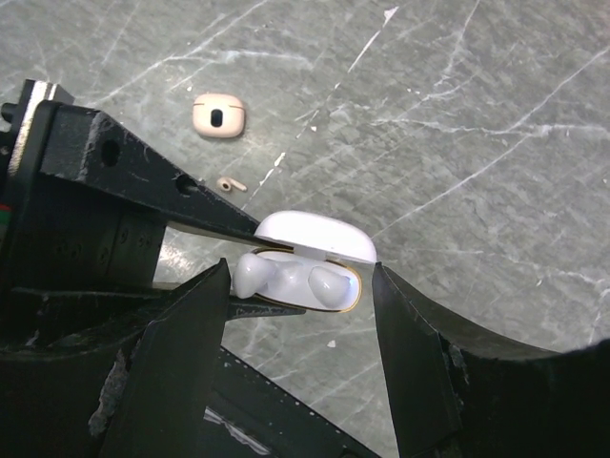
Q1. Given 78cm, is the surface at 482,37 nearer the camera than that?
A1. yes

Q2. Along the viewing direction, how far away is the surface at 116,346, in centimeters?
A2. about 6.9cm

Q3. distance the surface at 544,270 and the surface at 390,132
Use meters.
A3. about 0.254m

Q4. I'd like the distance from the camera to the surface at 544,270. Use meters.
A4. about 0.454m

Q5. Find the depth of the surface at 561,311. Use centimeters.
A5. about 45.7cm

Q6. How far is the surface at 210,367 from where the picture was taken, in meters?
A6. about 0.125m

